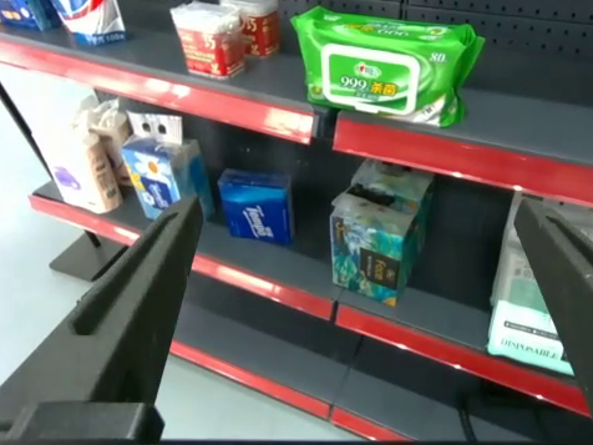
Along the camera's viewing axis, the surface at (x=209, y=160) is 1105 millimeters out.
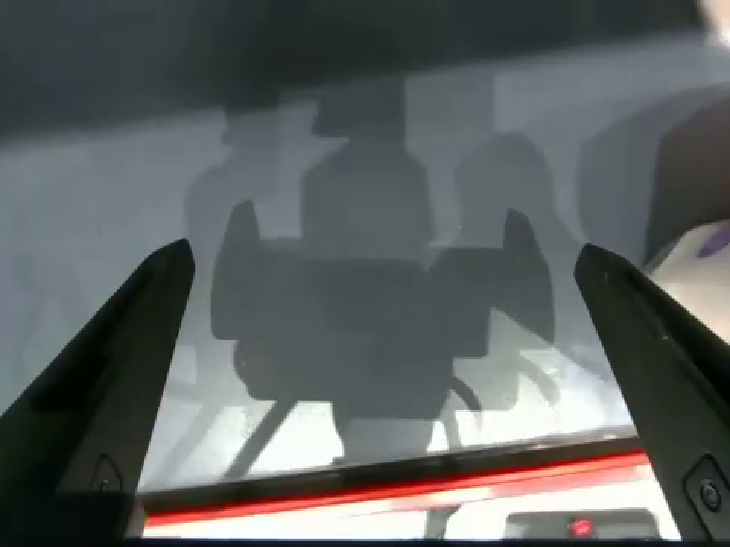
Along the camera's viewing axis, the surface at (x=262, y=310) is 177 millimeters out.
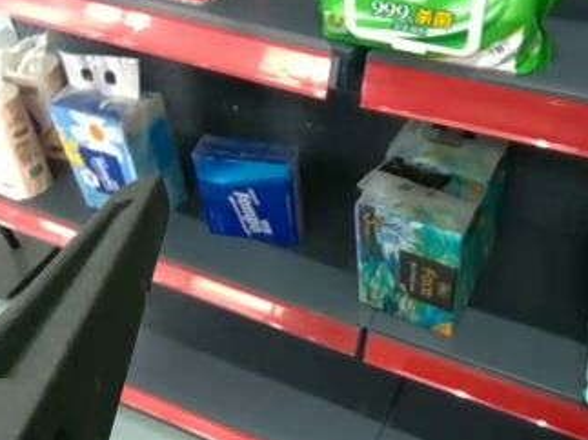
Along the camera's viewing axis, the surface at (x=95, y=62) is 832 millimeters out.
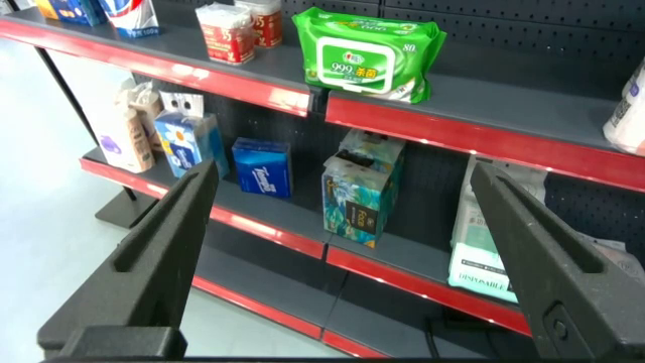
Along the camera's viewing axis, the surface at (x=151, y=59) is 619 millimeters out.
